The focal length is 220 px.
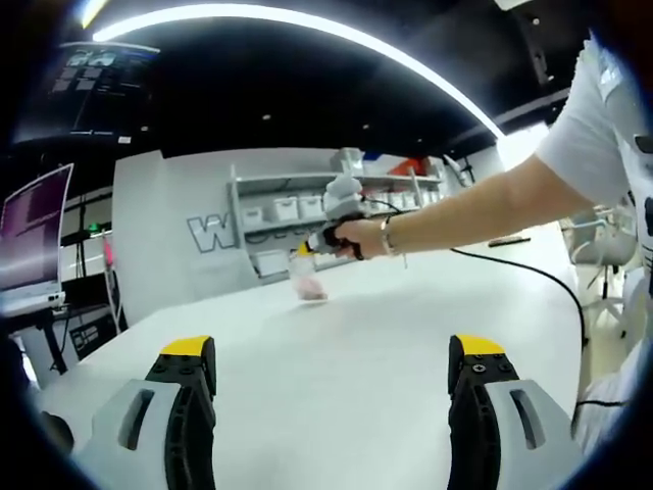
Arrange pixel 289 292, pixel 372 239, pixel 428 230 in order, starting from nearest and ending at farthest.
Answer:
pixel 428 230 < pixel 372 239 < pixel 289 292

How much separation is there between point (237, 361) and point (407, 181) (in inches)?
163.31

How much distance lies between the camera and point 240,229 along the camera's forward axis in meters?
2.117

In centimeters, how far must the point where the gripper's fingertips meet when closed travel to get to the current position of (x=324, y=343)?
15.8

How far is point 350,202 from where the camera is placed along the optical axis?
373 millimetres

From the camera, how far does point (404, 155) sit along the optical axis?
4476 mm

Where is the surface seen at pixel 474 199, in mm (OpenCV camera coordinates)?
(193, -60, 236)

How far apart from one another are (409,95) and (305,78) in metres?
1.617

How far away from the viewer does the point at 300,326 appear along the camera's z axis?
35.4 cm

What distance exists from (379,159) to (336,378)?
4.627 metres

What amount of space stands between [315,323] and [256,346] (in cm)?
11.1

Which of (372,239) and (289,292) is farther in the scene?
(289,292)

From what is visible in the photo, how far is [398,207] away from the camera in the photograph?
3.498 metres

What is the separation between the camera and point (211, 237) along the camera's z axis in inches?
98.36

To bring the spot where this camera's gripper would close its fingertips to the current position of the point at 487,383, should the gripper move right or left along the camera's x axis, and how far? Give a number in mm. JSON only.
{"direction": "right", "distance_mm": 61}

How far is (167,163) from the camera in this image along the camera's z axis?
86.64 inches

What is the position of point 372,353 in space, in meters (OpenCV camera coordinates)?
(0.046, 0.115, 0.206)

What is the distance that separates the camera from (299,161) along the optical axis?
10.883 ft

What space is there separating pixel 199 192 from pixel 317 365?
2.938 m

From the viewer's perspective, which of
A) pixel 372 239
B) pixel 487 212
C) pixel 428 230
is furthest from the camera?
pixel 372 239

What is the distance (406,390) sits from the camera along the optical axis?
0.425 ft

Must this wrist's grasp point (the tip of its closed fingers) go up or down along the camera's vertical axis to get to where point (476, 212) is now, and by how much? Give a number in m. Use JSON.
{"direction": "up", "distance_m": 0.093}

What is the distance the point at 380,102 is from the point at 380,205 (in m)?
1.629

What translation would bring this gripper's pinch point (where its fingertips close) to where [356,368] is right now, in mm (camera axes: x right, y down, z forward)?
(29, 69, 61)

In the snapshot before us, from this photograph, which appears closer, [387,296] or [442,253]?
[387,296]

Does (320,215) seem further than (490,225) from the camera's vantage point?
Yes

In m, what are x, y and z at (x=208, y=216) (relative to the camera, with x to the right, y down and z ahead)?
(-1.570, -0.367, 2.500)
